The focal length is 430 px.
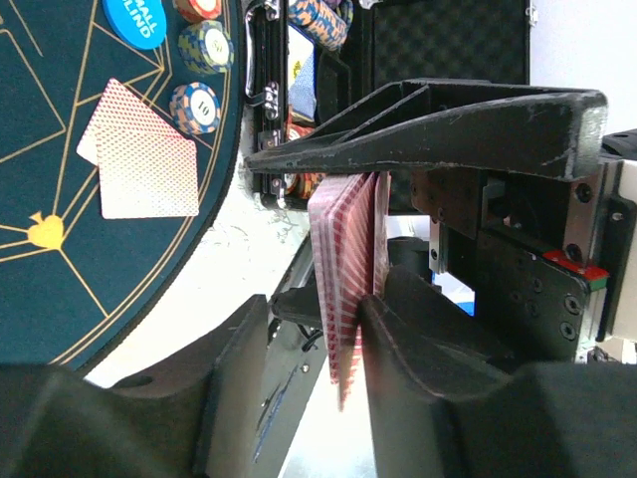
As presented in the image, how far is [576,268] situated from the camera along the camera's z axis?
135mm

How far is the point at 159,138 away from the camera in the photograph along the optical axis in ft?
1.090

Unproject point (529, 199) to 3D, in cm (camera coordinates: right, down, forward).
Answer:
(7.8, -1.5, 15.8)

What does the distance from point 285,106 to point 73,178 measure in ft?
0.682

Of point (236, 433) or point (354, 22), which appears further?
point (354, 22)

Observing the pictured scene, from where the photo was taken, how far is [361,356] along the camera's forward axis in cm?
14.5

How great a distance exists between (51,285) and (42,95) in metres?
0.116

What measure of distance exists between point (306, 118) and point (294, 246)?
149 mm

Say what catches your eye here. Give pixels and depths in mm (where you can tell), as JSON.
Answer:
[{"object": "open black case", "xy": [455, 40], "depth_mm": 563}, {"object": "blue disc", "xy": [136, 18]}]

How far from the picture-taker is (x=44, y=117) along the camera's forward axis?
25.9cm

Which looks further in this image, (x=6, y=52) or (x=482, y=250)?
(x=6, y=52)

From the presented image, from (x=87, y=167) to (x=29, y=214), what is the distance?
48 millimetres

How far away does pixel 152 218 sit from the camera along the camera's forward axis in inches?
12.93

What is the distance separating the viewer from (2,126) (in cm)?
23.9

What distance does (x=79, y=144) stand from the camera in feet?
0.913

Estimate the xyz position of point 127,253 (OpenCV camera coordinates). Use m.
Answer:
(-0.138, 0.010, 0.309)

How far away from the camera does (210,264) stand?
39.0 cm
